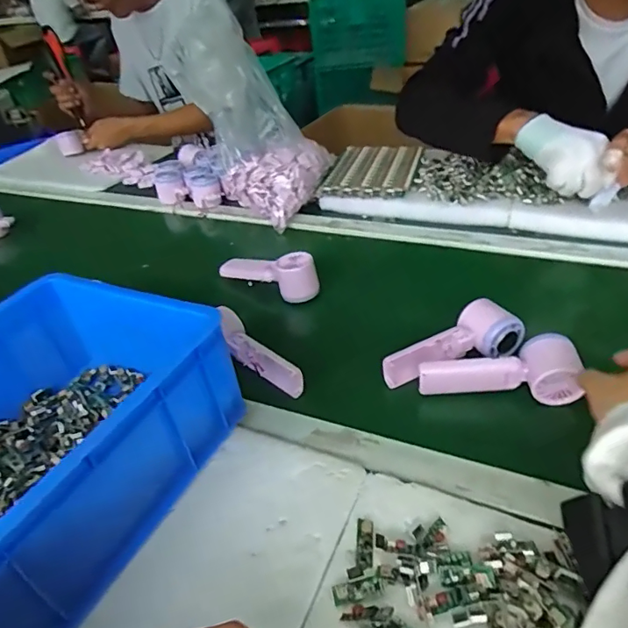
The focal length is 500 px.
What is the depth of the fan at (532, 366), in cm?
53.4
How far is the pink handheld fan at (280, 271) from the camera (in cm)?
73.8
